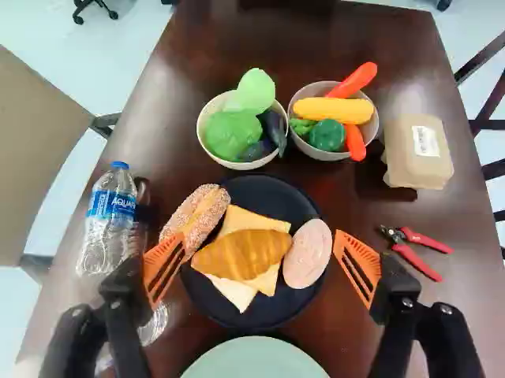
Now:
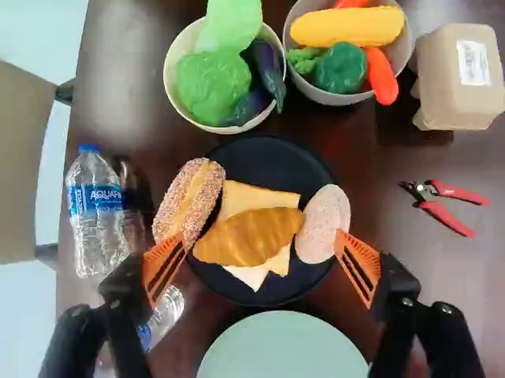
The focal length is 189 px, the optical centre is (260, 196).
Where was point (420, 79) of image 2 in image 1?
[386, 150]
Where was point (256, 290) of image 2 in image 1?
[242, 311]
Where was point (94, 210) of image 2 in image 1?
[110, 215]
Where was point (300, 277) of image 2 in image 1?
[285, 302]
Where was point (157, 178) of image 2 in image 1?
[167, 200]
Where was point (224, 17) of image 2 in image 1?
[249, 92]
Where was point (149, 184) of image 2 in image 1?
[159, 205]
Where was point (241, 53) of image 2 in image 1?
[257, 116]
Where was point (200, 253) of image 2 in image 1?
[198, 263]
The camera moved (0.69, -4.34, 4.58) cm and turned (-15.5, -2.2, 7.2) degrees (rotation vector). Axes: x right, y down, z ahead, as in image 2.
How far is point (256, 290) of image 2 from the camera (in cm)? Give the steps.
Match in image 1: (242, 311)
Lens distortion: small
Corrected for the turn = (242, 311) rotated by (15.5, 2.2, -7.2) degrees = (261, 250)
Disparity in y = 250 - 290 = -40 px
Pixels from centre = 250 - 196 = 54 px
Depth = (focal length · move down - pixels from centre · move ahead) / disparity = (189 · (-4.34) - 54 · 4.58) / (-40) = (-820.26 - 247.32) / (-40) = -1067.58 / (-40) = 26.7 cm
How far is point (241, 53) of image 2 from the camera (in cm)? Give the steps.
Match in image 1: (257, 116)
Lens distortion: small
Corrected for the turn = (257, 116) rotated by (15.5, 2.2, -7.2) degrees = (249, 47)
Disparity in x = 249 - 241 = 8 px, too small to triangulate
Estimated depth ≈ 25.4 cm
